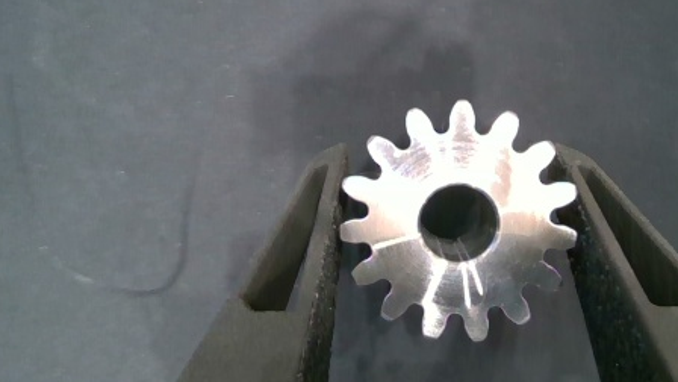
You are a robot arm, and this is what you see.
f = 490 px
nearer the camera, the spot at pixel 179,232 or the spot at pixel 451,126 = The spot at pixel 451,126
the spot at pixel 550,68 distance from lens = 5.2 in
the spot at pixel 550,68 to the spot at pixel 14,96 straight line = 5.8 in
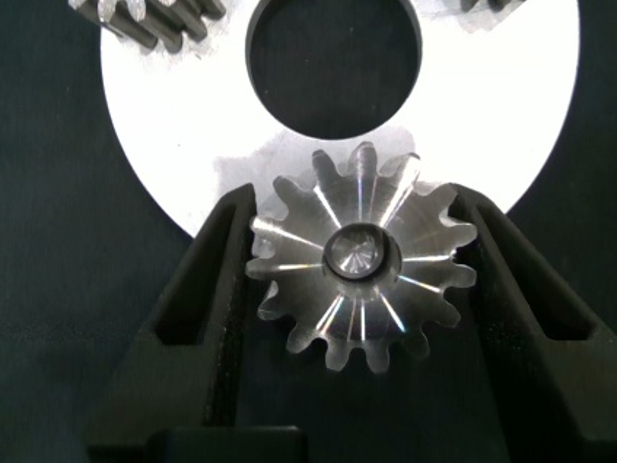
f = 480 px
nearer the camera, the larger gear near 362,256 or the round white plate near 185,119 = The larger gear
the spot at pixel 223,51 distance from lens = 5.2 in
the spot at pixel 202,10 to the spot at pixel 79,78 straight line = 1.9 in
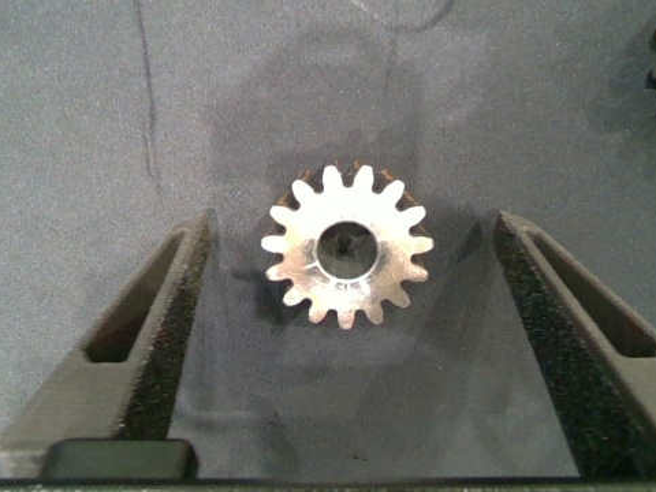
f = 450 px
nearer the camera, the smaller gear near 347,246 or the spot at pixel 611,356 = The spot at pixel 611,356
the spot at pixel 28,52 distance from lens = 4.6 in
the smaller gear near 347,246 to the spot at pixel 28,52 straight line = 4.0 in
